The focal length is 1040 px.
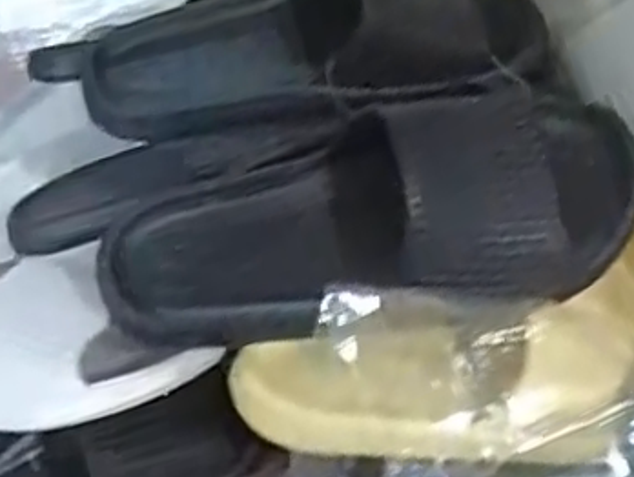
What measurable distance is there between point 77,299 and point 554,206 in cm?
26.0

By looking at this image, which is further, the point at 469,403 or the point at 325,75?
the point at 325,75

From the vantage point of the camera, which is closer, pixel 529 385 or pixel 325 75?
pixel 529 385

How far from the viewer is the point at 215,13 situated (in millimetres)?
631

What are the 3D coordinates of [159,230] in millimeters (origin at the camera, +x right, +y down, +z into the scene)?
(-83, -4, 542)

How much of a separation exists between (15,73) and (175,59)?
11.40 inches

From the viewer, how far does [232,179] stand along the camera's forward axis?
0.56 metres

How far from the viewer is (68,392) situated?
52.7 centimetres

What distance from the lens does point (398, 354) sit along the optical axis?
20.15 inches

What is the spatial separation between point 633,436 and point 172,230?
0.25 metres

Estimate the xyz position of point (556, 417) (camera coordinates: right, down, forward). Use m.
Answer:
(0.118, 0.088, 0.517)

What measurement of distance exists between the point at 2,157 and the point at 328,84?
0.974 ft

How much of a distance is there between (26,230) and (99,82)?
0.340ft

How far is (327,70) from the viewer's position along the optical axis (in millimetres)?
585

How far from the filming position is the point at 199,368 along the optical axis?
0.54m

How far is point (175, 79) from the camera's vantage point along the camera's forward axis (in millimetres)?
619

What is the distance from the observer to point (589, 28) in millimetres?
607

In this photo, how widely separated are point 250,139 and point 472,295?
0.17 metres

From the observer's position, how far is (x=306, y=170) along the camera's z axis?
0.55 m

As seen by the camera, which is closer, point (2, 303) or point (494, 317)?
point (494, 317)

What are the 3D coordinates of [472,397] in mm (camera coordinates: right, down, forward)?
(76, 77, 509)
